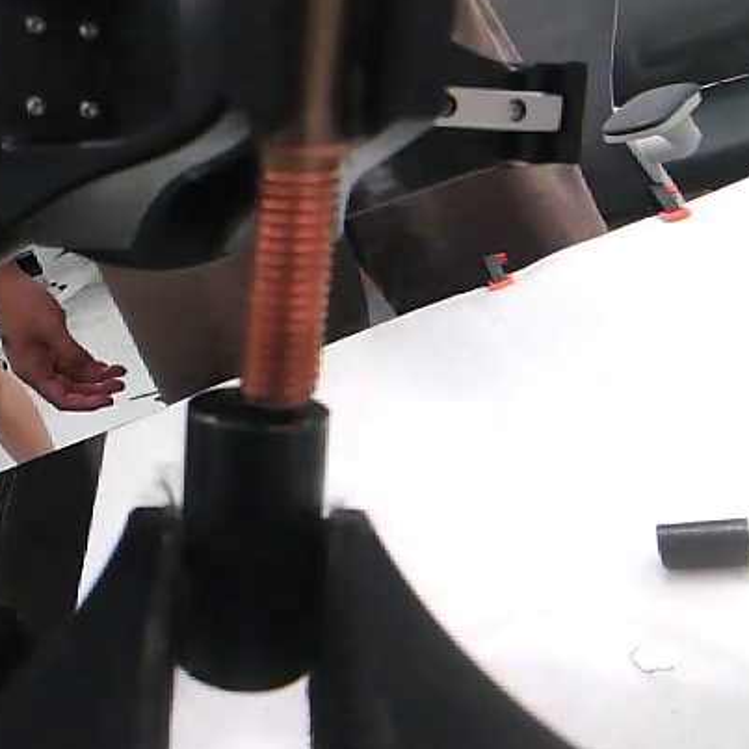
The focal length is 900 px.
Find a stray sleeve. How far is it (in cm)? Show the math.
Position in the image: (705, 545)
Endpoints: (703, 520), (707, 570)
Span in the image = √((707 − 703)² + (570 − 520)²) = 50 px
Actual span ≈ 1.9 cm
Distance from the camera = focal length × actual span / span in the image = 900 × 1.9 / 50 = 34.2 cm
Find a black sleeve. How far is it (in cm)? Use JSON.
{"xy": [249, 493], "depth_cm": 10.4}
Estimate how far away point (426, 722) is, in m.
0.072
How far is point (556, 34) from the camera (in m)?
1.529
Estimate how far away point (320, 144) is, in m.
0.087
